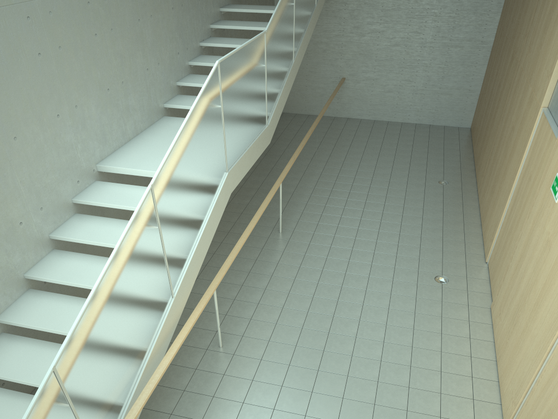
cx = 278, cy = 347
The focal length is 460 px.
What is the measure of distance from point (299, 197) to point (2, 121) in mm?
5045

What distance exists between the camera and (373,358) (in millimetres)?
5169

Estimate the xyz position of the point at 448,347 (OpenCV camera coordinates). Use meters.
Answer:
(1.94, -0.01, 5.30)

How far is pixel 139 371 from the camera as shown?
3741 millimetres

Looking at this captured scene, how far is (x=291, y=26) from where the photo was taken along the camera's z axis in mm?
6217

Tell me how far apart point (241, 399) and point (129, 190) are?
101 inches

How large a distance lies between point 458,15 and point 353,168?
3968 millimetres

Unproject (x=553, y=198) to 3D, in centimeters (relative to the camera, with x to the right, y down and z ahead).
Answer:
(251, -137, 424)

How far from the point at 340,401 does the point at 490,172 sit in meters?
5.15

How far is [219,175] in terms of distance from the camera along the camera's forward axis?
4.68 m

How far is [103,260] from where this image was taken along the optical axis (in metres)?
4.59

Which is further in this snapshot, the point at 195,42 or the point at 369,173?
the point at 369,173

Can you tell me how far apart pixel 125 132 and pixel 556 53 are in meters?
4.91

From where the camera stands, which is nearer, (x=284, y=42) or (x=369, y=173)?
(x=284, y=42)

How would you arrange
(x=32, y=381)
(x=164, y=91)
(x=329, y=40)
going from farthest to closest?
(x=329, y=40)
(x=164, y=91)
(x=32, y=381)

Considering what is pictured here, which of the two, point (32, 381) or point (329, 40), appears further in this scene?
point (329, 40)

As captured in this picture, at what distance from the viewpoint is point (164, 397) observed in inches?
187

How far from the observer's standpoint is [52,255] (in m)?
4.66

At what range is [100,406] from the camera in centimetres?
327

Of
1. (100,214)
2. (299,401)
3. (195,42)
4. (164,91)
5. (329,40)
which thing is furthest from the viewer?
(329,40)

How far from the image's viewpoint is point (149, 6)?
222 inches

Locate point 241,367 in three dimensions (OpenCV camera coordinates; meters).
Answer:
(-0.41, 0.21, 5.07)

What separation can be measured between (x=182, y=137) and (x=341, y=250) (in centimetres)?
353
